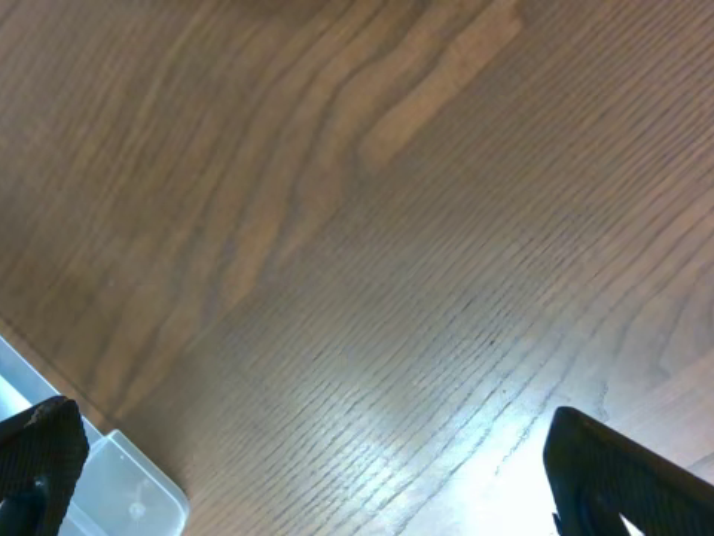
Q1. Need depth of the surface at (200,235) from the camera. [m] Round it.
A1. 0.26 m

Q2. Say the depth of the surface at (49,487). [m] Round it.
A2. 0.08 m

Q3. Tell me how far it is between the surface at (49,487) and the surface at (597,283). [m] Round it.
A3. 0.25 m

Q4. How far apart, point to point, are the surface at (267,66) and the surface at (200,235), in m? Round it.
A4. 0.10 m

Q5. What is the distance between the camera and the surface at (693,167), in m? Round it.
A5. 0.24 m

